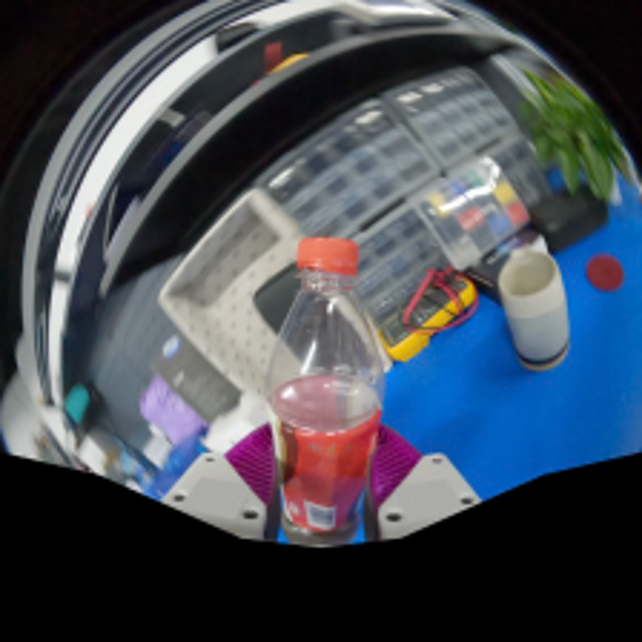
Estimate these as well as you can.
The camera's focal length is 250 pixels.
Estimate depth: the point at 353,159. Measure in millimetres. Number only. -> 351
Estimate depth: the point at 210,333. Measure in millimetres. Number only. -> 434
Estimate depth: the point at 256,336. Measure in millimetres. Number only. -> 473
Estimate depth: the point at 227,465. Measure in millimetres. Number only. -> 84
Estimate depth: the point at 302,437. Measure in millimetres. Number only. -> 91
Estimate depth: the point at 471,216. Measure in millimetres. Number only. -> 324
